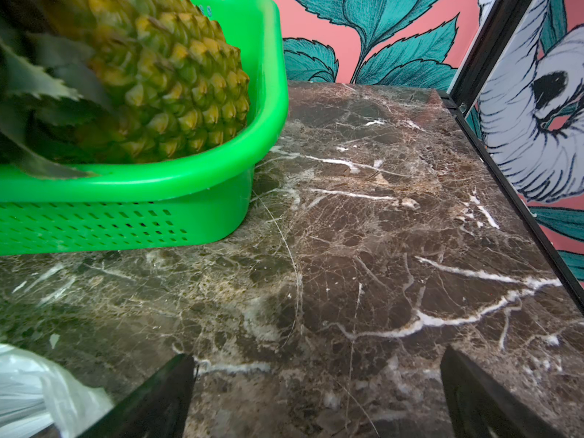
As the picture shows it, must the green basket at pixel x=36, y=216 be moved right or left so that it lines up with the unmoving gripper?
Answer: Right.
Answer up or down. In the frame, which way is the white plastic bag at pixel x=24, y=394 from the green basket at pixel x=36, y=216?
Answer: Down.
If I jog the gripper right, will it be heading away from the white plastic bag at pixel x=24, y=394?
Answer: Yep.
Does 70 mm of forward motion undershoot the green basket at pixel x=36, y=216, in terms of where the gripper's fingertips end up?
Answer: Nope.
